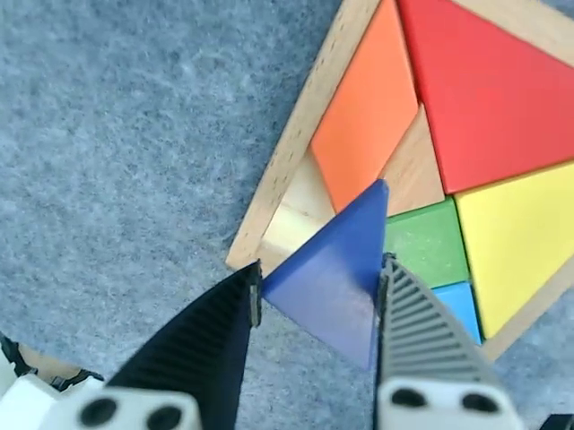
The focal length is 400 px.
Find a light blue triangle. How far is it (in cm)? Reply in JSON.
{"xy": [462, 305], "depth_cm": 15.9}
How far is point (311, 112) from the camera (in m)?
0.130
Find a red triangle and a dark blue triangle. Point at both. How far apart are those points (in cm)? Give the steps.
Red triangle: pixel (493, 90), depth ≈ 12.3 cm
Dark blue triangle: pixel (336, 242), depth ≈ 11.7 cm
Offset in the image plane ≈ 6.6 cm
Depth offset = 12.3 - 11.7 = 0.6 cm
Distance = √(offset in the image plane² + depth offset²) = √(6.6² + 0.6²) = 6.6 cm
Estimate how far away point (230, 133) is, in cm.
14.4
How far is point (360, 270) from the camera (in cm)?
11.9
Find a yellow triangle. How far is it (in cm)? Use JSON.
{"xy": [511, 242], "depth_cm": 14.6}
